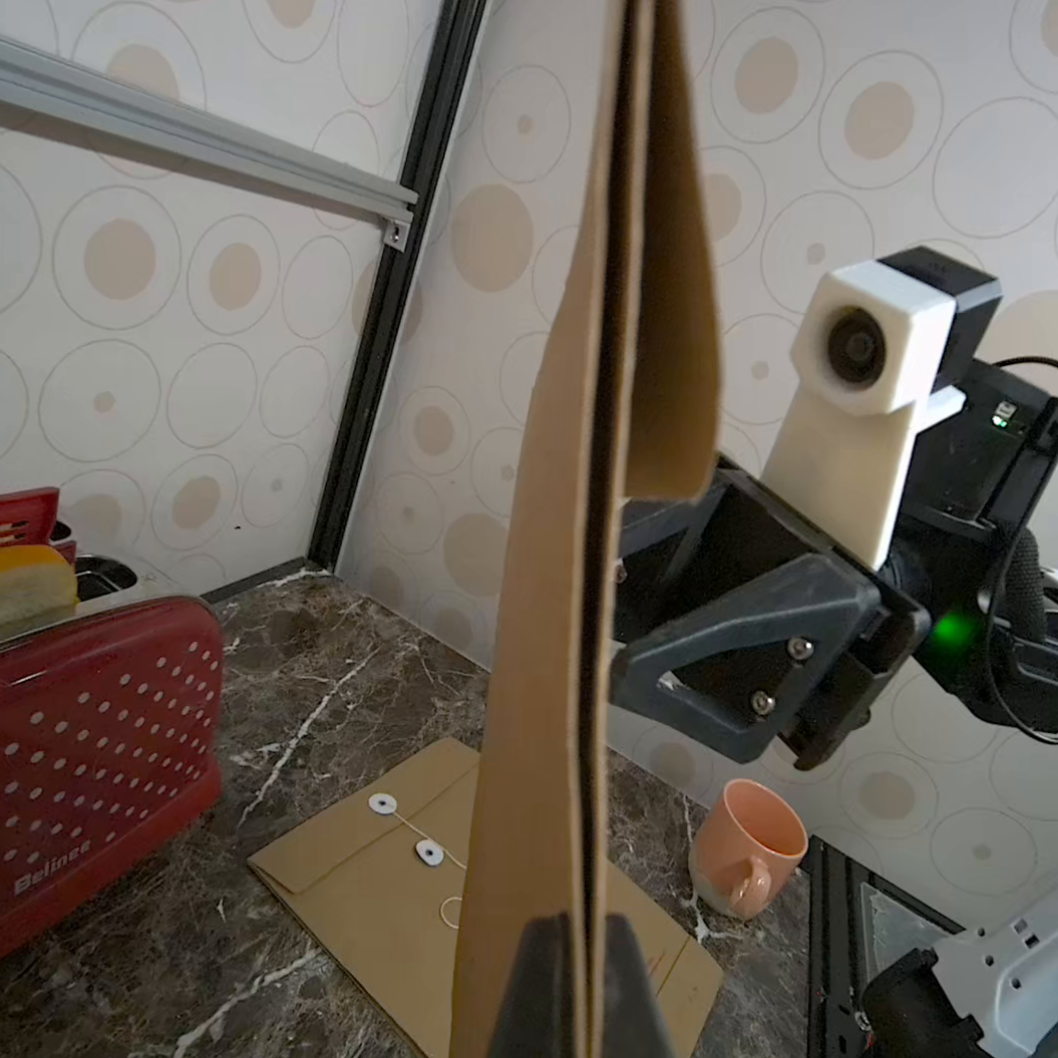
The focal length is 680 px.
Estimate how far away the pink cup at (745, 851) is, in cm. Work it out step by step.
True size: about 11.9 cm
Edge pixels: (713, 908), (778, 795)
Size in pixels = sqrt((778 - 713)^2 + (908 - 795)^2) = 130 px
Depth = focal length * true size / size in pixels = 680 * 11.9 / 130 = 62.2 cm
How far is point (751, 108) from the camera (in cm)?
65.6
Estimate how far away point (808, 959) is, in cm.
64.7
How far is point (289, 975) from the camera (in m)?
0.452
